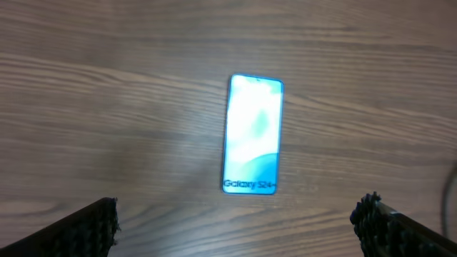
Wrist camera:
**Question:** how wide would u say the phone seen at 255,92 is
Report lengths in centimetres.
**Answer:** I'd say 7.6 centimetres.

